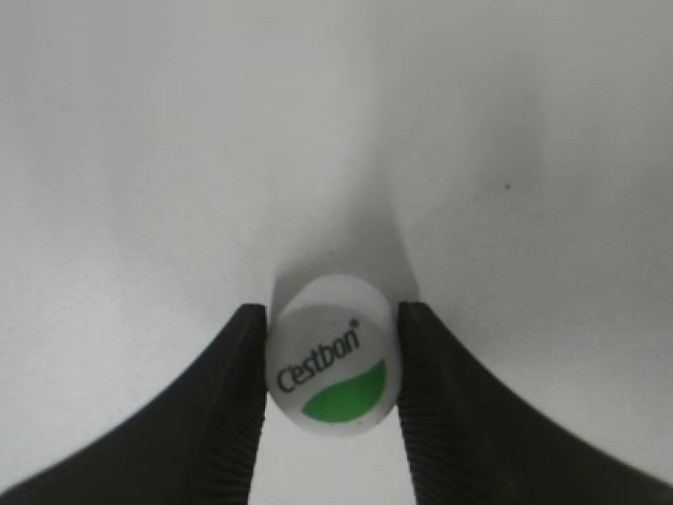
Tell me the distance between point 491,253 and the cap at 332,354. Give it in cm.
4.0 cm
Can you tell how far point 253,36 is from the camera (cm)?
10.7 cm
Depth to point 491,253, please. Give it in cm.
11.1 cm
how far is it point 263,170 to point 253,36
Give it in cm.
2.8 cm
how far away is point 22,33 from point 314,266
Give it in cm.
8.2 cm
Measure how far point 221,184 and point 561,336 are from each other. Give it in cm.
8.2 cm
